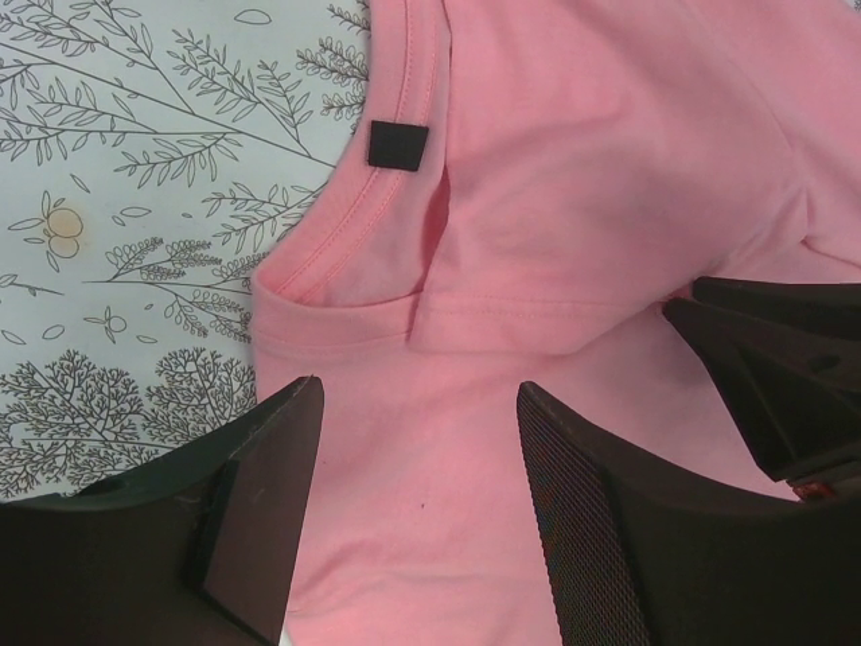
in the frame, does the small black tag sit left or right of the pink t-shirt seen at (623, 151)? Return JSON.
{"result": "left"}
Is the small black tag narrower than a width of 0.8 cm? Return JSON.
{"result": false}
